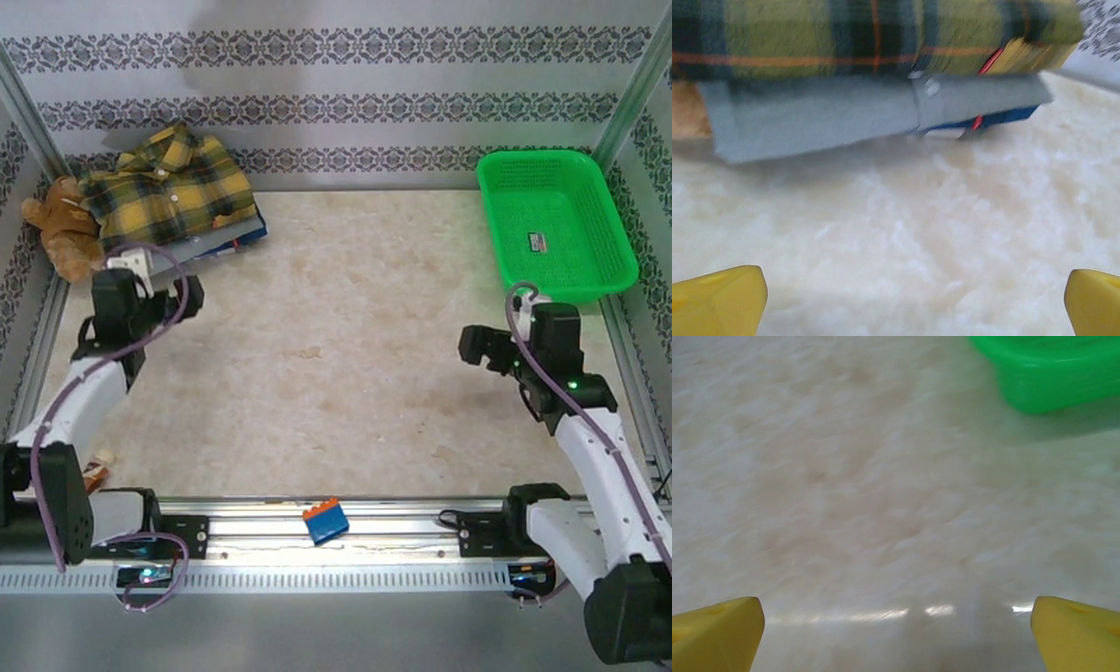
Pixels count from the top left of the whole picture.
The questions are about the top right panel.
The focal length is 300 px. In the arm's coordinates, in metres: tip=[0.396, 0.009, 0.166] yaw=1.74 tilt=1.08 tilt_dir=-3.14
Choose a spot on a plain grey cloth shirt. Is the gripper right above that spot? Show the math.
Plain grey cloth shirt: at (818, 120)
Going straight down, the gripper lands at: (851, 335)
Error right in the image ≈ -0.047 m
Error up in the image ≈ 0.112 m
Image right, in the arm's axes = (cos(yaw), sin(yaw)) = (cos(1.74), sin(1.74)) = (-0.168, 0.986)
Image up, in the arm's axes = (-sin(yaw), cos(yaw)) = (-0.986, -0.168)
Move = error right × image right + error up × image up = -0.047 × (-0.168, 0.986) + 0.112 × (-0.986, -0.168) = (-0.103, -0.065) m
New position = tip + move = (0.396, 0.009) + (-0.103, -0.065) = (0.293, -0.056) m
Distance to move = √((-0.103)² + (-0.065)²) = 0.122 m
Lined up (within 0.02 m)? 0.122 ≥ 0.02, so no
